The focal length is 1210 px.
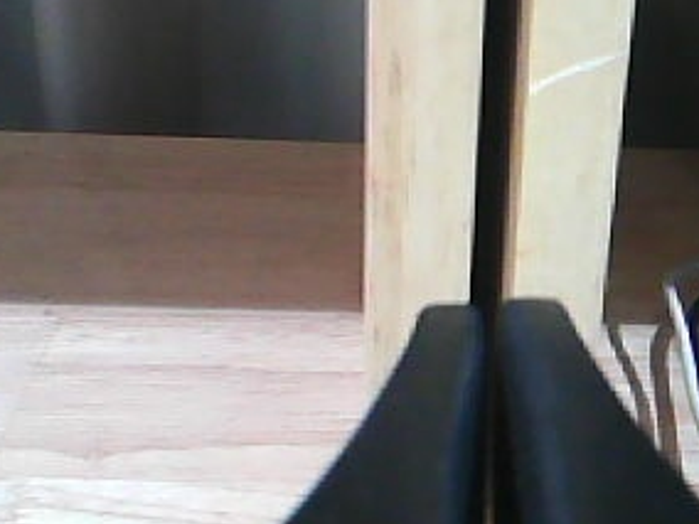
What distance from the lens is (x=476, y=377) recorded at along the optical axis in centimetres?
9.8

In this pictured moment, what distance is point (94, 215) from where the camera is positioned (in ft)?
1.538

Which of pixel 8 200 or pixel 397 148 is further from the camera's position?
pixel 8 200

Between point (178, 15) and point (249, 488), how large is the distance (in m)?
0.278

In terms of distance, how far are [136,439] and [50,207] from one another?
0.138 m

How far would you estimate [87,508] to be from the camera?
13.50 inches

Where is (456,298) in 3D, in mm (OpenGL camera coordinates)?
(17, -6, -194)

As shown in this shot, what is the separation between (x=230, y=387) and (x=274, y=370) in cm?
1.5

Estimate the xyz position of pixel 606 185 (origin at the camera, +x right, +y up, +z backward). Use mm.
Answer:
(39, 11, -183)

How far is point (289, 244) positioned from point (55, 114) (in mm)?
188

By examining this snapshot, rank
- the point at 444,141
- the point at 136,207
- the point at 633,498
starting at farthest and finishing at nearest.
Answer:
1. the point at 136,207
2. the point at 444,141
3. the point at 633,498

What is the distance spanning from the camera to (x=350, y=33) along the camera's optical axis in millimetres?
566

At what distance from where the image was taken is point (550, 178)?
7.15 inches

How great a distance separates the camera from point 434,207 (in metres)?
0.188

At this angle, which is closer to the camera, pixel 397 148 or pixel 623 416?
pixel 623 416

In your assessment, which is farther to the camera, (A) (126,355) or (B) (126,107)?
(B) (126,107)

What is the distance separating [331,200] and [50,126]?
0.173 metres

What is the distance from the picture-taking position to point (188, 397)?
37.9cm

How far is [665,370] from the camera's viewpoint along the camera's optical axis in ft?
1.268

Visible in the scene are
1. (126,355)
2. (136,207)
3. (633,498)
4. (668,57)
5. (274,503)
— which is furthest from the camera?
(668,57)

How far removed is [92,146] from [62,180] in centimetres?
3.2

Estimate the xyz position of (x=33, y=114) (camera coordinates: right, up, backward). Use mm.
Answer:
(-147, 70, -586)

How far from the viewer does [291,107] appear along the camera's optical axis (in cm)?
59.2
